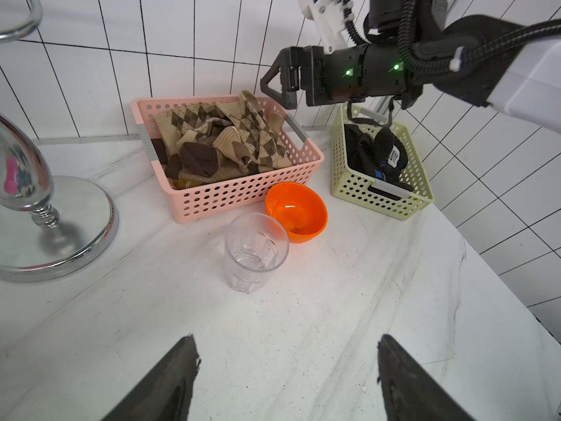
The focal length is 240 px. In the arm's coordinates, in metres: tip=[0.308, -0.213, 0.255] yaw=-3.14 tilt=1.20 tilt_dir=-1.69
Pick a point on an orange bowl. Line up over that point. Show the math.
Orange bowl: at (293, 204)
Going straight down, the gripper lands at: (214, 397)
Offset right in the picture ≈ 0.096 m
Offset up in the picture ≈ 0.274 m
Picture right, in the arm's axes = (cos(yaw), sin(yaw)) = (cos(-3.14), sin(-3.14)) = (-1.000, -0.002)
Picture up, in the arm's axes = (-sin(yaw), cos(yaw)) = (0.002, -1.000)
Move = offset right * picture right + offset up * picture up = 0.096 * (-1.000, -0.002) + 0.274 * (0.002, -1.000) = (-0.095, -0.274) m
Target = tip + move = (0.308, -0.213) + (-0.095, -0.274) = (0.213, -0.487) m
Length of the move = sqrt((-0.095)^2 + (-0.274)^2) = 0.290 m
Lined up already (within 0.02 m)? 0.290 >= 0.02, so no
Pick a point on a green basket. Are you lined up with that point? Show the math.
Green basket: at (349, 183)
Going straight down, the gripper lands at: (214, 397)
Offset right in the picture ≈ 0.213 m
Offset up in the picture ≈ 0.338 m
Picture right, in the arm's axes = (cos(yaw), sin(yaw)) = (cos(-3.14), sin(-3.14)) = (-1.000, -0.002)
Picture up, in the arm's axes = (-sin(yaw), cos(yaw)) = (0.002, -1.000)
Move = offset right * picture right + offset up * picture up = 0.213 * (-1.000, -0.002) + 0.338 * (0.002, -1.000) = (-0.212, -0.338) m
Target = tip + move = (0.308, -0.213) + (-0.212, -0.338) = (0.096, -0.551) m
Length of the move = sqrt((-0.212)^2 + (-0.338)^2) = 0.399 m
Lined up (within 0.02 m)? 0.399 >= 0.02, so no
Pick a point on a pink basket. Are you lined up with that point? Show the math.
Pink basket: at (197, 202)
Going straight down, the gripper lands at: (214, 397)
Offset right in the picture ≈ -0.068 m
Offset up in the picture ≈ 0.219 m
Picture right, in the arm's axes = (cos(yaw), sin(yaw)) = (cos(-3.14), sin(-3.14)) = (-1.000, -0.002)
Picture up, in the arm's axes = (-sin(yaw), cos(yaw)) = (0.002, -1.000)
Move = offset right * picture right + offset up * picture up = -0.068 * (-1.000, -0.002) + 0.219 * (0.002, -1.000) = (0.068, -0.219) m
Target = tip + move = (0.308, -0.213) + (0.068, -0.219) = (0.376, -0.432) m
Length of the move = sqrt(0.068^2 + (-0.219)^2) = 0.229 m
Lined up (within 0.02 m)? 0.229 >= 0.02, so no
